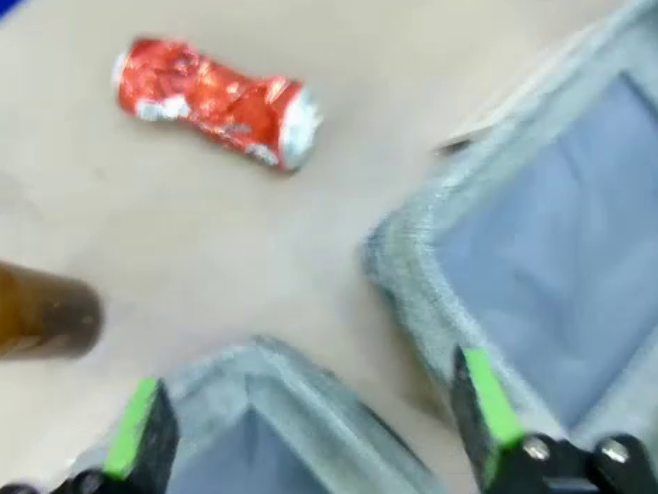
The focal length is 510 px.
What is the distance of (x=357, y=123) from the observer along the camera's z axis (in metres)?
0.329

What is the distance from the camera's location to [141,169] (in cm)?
32.3

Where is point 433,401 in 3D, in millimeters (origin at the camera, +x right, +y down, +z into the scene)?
(66, 96, 304)

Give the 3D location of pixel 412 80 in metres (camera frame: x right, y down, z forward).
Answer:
(0.059, -0.113, 0.335)

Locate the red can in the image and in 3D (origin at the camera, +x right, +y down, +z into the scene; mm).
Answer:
[217,103], at (-67, -87, 293)

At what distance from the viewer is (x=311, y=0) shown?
34.3 centimetres

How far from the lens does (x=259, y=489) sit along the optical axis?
0.288 metres

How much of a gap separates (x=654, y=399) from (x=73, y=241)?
0.410m

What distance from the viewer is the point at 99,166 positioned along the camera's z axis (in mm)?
322

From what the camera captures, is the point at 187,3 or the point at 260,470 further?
the point at 187,3

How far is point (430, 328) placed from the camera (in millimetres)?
228

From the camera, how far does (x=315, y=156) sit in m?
0.326

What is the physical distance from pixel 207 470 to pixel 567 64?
0.309 m

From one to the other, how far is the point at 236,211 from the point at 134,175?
7.6 cm

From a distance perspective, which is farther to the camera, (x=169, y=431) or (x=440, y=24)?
(x=440, y=24)

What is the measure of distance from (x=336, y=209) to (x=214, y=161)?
86 mm

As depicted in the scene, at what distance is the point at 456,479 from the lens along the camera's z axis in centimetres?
29.8

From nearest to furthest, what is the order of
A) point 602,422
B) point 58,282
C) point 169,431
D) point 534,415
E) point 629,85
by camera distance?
point 169,431 → point 534,415 → point 58,282 → point 602,422 → point 629,85
